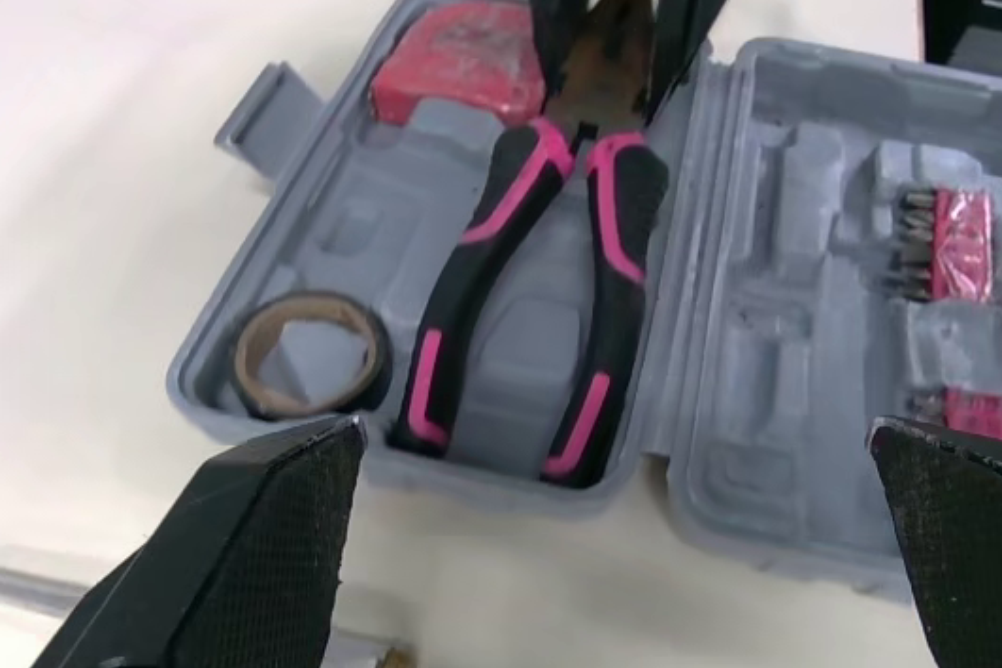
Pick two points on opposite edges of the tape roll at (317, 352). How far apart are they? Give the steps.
Physical span: about 4.2 cm
Edges: (230, 362), (390, 345)
Span in the image = sqrt((390 - 230)^2 + (362 - 345)^2) = 161 px
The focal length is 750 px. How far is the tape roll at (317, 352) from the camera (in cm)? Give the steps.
Distance from the camera = focal length * physical span / span in the image = 750 * 4.2 / 161 = 19.6 cm
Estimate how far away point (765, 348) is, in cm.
20.8
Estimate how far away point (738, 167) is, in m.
0.236
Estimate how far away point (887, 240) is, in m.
0.233
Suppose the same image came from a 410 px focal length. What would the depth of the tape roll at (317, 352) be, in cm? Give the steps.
Distance from the camera = focal length * physical span / span in the image = 410 * 4.2 / 161 = 10.7 cm
